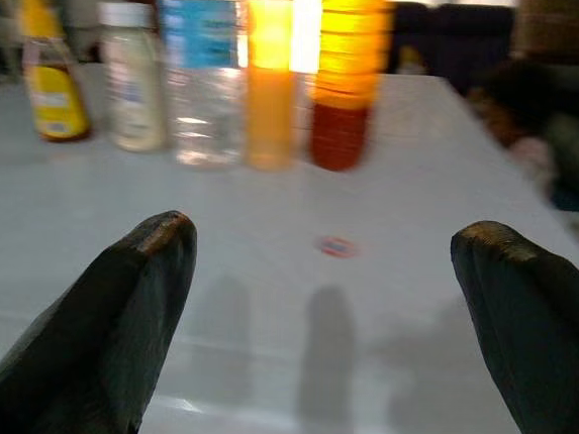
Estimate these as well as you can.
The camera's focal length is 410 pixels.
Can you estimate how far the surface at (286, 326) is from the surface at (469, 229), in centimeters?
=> 14.6 centimeters.
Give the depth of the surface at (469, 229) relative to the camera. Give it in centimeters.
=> 9.7 centimeters.
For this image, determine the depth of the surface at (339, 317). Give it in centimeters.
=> 22.9 centimeters.
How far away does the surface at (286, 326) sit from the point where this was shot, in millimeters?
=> 225 millimeters.
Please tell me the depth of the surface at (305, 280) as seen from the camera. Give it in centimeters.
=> 25.5 centimeters.
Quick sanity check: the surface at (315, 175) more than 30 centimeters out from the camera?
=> Yes.
